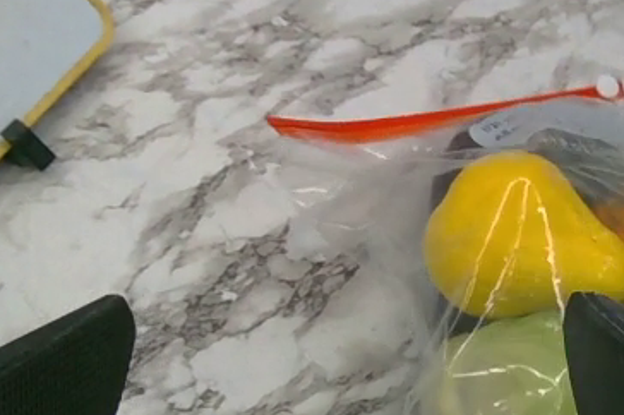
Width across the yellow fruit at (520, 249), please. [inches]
2.9 inches

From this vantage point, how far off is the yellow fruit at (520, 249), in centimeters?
30.5 centimeters

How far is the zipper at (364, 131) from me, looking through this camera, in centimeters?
47.3 centimeters

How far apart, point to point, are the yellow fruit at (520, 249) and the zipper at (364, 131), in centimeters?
19.4 centimeters

